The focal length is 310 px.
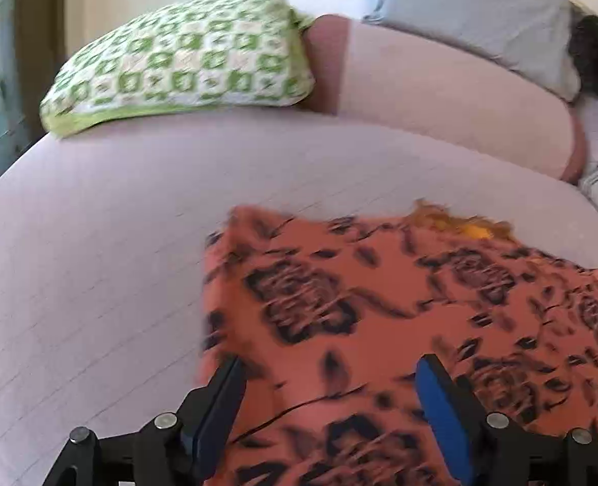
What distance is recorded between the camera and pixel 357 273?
0.823 ft

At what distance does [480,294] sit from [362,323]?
0.125 meters

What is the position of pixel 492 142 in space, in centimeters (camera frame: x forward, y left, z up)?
(62.1, -45.2, 25.4)

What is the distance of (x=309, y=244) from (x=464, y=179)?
1.309 ft

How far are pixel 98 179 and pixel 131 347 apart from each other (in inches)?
11.81

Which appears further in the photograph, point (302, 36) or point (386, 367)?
point (302, 36)

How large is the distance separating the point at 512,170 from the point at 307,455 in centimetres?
73.7

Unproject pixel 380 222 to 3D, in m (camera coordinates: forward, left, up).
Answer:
(0.314, -0.083, 0.022)

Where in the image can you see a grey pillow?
[473,0]

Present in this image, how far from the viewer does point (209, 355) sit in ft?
0.538

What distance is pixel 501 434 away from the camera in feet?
0.189

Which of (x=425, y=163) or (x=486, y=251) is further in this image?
(x=425, y=163)

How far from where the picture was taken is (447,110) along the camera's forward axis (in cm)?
60.5

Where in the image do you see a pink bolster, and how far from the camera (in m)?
(432, 86), 0.590 m

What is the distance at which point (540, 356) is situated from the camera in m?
0.191

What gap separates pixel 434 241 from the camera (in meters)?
0.300

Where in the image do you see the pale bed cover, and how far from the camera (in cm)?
(76, 259), 27.0 cm

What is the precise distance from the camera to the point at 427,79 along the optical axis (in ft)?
1.923

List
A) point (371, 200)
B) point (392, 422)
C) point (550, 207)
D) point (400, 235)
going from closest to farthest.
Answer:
point (392, 422) < point (400, 235) < point (371, 200) < point (550, 207)

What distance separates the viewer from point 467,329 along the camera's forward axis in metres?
0.213
